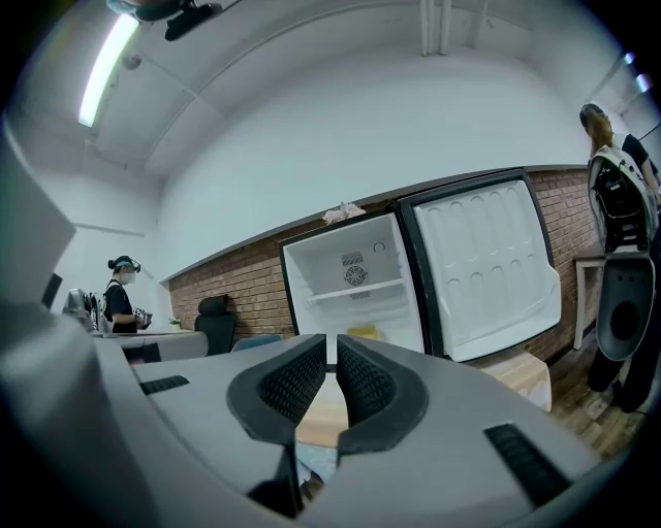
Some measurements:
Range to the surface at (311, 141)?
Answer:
Approx. 89.8 cm.
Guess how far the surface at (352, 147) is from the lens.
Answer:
Approx. 81.4 cm.
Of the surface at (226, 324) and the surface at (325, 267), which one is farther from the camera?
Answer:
The surface at (226, 324).
